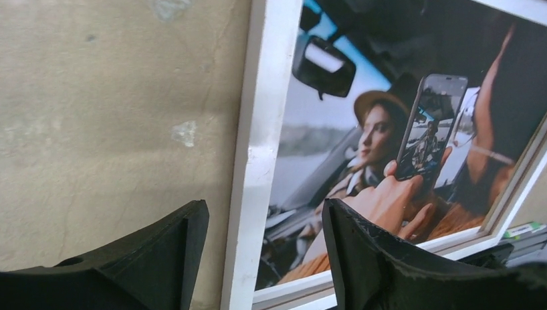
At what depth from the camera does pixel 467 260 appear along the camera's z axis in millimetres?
454

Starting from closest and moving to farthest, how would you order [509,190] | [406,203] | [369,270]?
1. [369,270]
2. [406,203]
3. [509,190]

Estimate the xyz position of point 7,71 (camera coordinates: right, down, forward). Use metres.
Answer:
(-0.117, -0.036, 0.129)

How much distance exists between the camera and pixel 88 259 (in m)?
0.074

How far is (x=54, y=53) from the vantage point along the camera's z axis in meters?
0.132

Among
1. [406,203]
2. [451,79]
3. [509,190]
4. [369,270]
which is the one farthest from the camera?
[509,190]

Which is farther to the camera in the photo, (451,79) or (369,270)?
(451,79)

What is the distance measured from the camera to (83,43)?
0.135 m

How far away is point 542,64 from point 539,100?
0.054 m

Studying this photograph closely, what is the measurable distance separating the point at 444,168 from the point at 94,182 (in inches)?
12.78

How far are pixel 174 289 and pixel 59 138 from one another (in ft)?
0.341

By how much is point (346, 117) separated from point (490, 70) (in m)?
0.171

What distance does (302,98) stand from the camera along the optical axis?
193 mm

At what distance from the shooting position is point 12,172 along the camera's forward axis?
146 millimetres

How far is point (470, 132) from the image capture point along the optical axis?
302 mm

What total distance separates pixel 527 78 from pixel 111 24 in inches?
15.35

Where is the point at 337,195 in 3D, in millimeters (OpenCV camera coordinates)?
(57, 36, 254)

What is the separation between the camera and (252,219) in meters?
0.202

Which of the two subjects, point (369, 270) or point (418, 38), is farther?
point (418, 38)

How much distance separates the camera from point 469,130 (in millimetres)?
298

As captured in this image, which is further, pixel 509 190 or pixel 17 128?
pixel 509 190

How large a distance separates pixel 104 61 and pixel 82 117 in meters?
0.031

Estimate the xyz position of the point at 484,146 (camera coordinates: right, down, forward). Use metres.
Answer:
(0.247, -0.010, 0.326)
